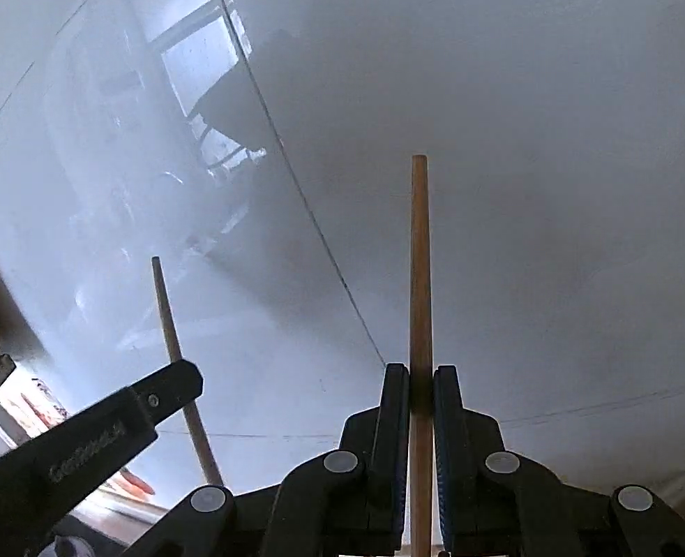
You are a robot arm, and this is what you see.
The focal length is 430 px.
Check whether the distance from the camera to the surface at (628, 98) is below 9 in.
Yes.
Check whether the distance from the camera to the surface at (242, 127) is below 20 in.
Yes.
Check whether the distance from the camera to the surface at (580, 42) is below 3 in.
No.
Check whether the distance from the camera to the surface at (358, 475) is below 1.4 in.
No.
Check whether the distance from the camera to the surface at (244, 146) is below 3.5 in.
No.
